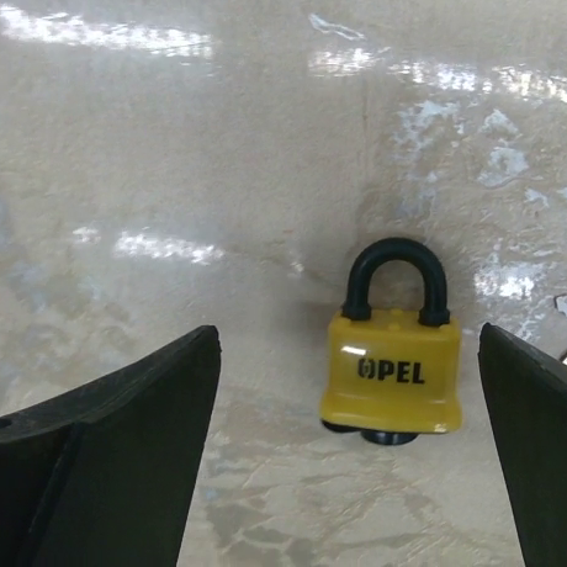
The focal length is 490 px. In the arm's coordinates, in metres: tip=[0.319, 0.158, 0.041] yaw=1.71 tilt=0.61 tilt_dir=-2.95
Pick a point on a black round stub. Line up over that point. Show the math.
Black round stub: at (386, 438)
Spot straight below the gripper: (350, 325)
Gap right in the picture ~ 0.012 m
Gap up in the picture ~ -0.039 m
Picture right, in the arm's axes = (cos(yaw), sin(yaw)) = (cos(1.71), sin(1.71)) = (-0.139, 0.990)
Picture up, in the arm's axes = (-sin(yaw), cos(yaw)) = (-0.990, -0.139)
Move = gap right * picture right + gap up * picture up = 0.012 * (-0.139, 0.990) + (-0.039) * (-0.990, -0.139) = (0.037, 0.017) m
Target = tip + move = (0.319, 0.158) + (0.037, 0.017) = (0.356, 0.175) m
Length of the move = sqrt(0.037**2 + 0.017**2) = 0.041 m
Lined up before the move (within 0.02 m)? 0.041 >= 0.02, so no
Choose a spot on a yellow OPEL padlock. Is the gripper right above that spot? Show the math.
Yellow OPEL padlock: at (395, 358)
Spot straight below the gripper: (350, 325)
Gap right in the picture ~ 0.015 m
Gap up in the picture ~ -0.009 m
Picture right, in the arm's axes = (cos(yaw), sin(yaw)) = (cos(1.71), sin(1.71)) = (-0.139, 0.990)
Picture up, in the arm's axes = (-sin(yaw), cos(yaw)) = (-0.990, -0.139)
Move = gap right * picture right + gap up * picture up = 0.015 * (-0.139, 0.990) + (-0.009) * (-0.990, -0.139) = (0.007, 0.016) m
Target = tip + move = (0.319, 0.158) + (0.007, 0.016) = (0.326, 0.174) m
Length of the move = sqrt(0.007**2 + 0.016**2) = 0.017 m
Lined up (within 0.02 m)? 0.017 < 0.02, so yes
